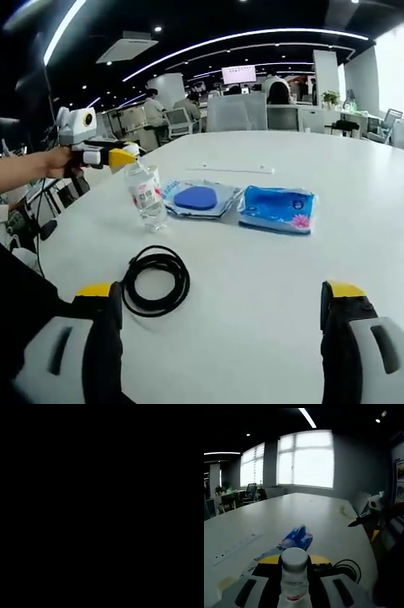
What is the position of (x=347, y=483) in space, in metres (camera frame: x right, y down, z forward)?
(1.043, -0.593, 1.880)

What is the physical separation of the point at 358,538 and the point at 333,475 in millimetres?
1926

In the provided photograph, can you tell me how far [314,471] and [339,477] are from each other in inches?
26.58

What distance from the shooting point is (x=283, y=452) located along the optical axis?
2351 mm

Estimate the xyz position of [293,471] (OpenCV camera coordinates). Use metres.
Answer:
(-0.297, -1.071, 2.395)

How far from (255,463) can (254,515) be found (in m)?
3.354

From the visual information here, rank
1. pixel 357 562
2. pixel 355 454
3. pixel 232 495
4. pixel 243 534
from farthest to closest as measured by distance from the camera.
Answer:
pixel 232 495
pixel 355 454
pixel 243 534
pixel 357 562

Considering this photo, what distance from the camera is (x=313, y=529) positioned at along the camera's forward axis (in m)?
0.487

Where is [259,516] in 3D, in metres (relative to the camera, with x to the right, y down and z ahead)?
(-0.328, 0.057, 0.595)

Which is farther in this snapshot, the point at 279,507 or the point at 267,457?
the point at 267,457

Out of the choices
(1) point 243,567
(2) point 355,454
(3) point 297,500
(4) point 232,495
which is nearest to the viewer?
(1) point 243,567

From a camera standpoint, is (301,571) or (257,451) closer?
(301,571)

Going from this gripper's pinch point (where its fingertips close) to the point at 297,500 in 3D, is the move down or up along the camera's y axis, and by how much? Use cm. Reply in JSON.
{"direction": "up", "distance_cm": 14.7}

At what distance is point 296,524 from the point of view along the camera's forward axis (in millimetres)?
529

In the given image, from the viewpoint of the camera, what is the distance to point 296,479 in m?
2.417

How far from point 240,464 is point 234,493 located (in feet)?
6.943

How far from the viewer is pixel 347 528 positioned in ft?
1.689

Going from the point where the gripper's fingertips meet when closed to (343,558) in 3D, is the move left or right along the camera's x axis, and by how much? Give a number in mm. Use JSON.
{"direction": "right", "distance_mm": 171}

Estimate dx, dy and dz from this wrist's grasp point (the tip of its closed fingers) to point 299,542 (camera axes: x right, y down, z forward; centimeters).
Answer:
(-0.9, 8.6, 23.1)

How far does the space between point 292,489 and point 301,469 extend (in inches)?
23.73

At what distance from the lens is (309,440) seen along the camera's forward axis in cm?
197.5

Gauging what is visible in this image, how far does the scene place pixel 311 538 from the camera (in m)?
0.397

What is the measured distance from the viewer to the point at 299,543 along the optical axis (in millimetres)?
349

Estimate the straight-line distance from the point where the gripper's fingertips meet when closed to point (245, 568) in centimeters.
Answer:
25.2

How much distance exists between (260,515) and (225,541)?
1.140 feet

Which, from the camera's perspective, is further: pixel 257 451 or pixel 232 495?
pixel 257 451

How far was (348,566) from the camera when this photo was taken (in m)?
0.242
